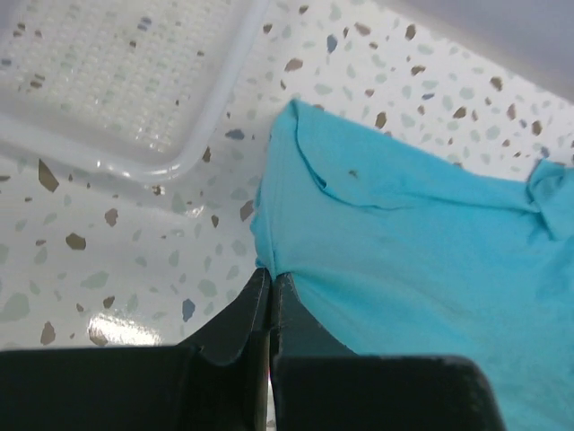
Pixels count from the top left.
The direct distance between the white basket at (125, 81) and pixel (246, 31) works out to 13.7 centimeters.
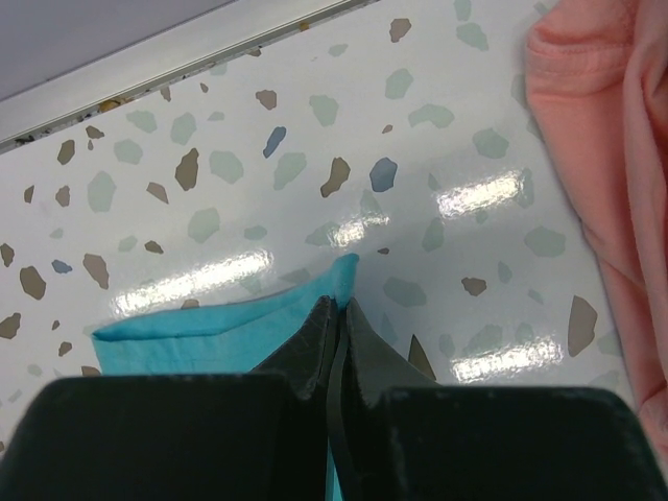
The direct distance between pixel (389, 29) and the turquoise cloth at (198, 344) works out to 17.6 centimeters.
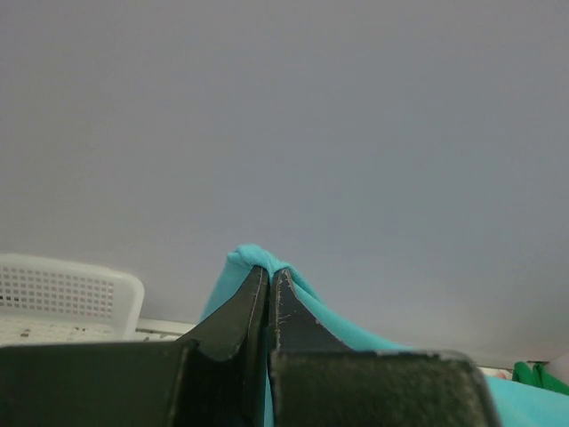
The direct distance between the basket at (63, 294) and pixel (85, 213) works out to 17.1 centimeters.
